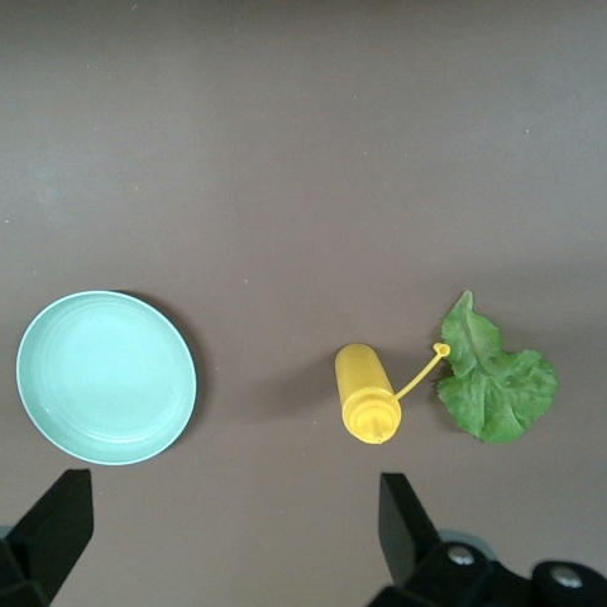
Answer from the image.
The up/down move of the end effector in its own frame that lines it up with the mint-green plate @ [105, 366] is 0.051 m down.
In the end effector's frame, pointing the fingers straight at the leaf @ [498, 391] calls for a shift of 0.256 m to the right and 0.073 m down.
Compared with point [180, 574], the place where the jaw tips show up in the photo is higher.
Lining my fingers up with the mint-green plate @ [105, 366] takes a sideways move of 0.171 m to the left.
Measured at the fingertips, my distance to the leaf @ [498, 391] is 0.437 m.
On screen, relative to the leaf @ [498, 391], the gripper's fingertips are lower.
